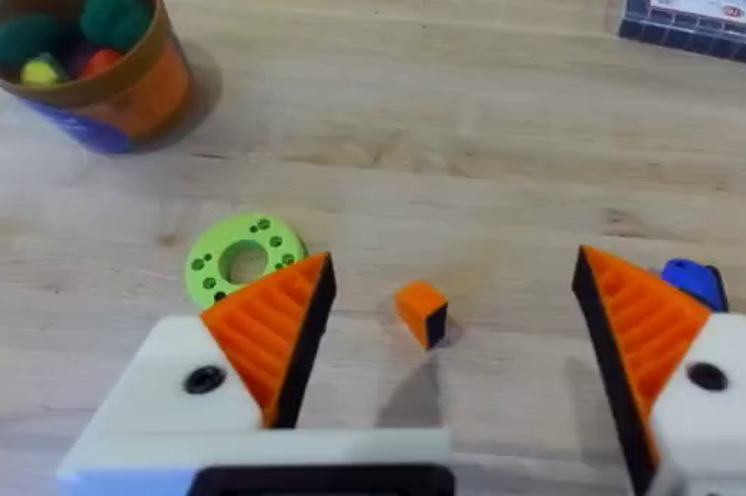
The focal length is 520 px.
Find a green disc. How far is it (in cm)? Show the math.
Position in the image: (240, 233)
Edge pixels: (186, 278), (287, 226)
Span in pixels = sqrt((287 - 186)**2 + (278 - 226)**2) = 114 px
Physical span ~ 8.5 cm
Distance from the camera = focal length * physical span / span in pixels = 520 * 8.5 / 114 = 38.8 cm
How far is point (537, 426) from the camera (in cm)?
37.8
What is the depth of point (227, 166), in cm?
46.4
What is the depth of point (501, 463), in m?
0.367
